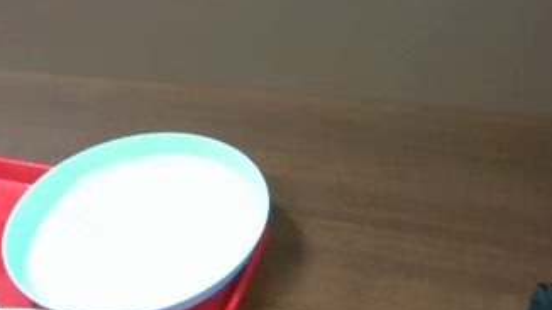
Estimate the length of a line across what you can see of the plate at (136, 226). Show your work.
Physical size ≈ 18.0 cm
Edge pixels: (7, 272), (266, 186)
Size in the image = √((266 - 7)² + (272 - 186)²) = 273 px
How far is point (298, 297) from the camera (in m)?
0.35
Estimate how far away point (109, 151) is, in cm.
45.0
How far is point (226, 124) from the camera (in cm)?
57.6
